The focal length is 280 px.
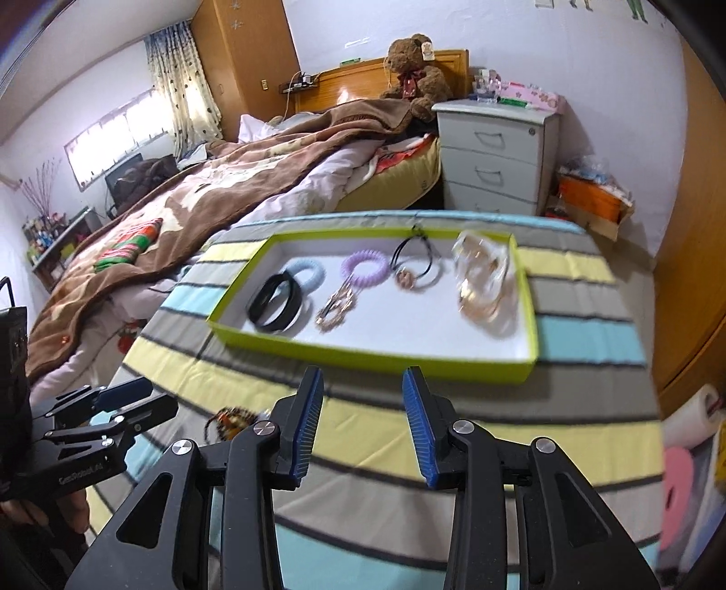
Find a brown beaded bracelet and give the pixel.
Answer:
(229, 420)

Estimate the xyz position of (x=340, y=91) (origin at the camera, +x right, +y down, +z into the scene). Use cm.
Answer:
(-13.2, -141.0, 144.9)

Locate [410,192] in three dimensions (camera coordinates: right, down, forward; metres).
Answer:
(0.174, -0.397, 0.920)

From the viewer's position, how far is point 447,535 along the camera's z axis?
4.61 inches

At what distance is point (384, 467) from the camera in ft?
0.52

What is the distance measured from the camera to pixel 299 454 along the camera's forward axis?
0.07 metres

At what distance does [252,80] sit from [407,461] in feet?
7.74

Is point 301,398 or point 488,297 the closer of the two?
point 301,398

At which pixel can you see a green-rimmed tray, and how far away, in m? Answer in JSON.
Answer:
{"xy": [363, 354], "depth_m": 0.189}

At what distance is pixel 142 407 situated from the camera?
0.13 m

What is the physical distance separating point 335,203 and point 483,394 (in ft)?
2.18

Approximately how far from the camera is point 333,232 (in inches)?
12.16

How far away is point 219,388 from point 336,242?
20.0cm

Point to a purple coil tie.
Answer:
(365, 268)

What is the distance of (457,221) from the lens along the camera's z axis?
13.15 inches

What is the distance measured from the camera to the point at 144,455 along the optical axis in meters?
0.17

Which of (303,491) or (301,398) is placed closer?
(301,398)

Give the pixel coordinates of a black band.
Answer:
(275, 305)

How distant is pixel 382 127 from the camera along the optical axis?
889 mm

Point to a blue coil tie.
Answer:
(309,272)

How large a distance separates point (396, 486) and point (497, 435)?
0.243ft
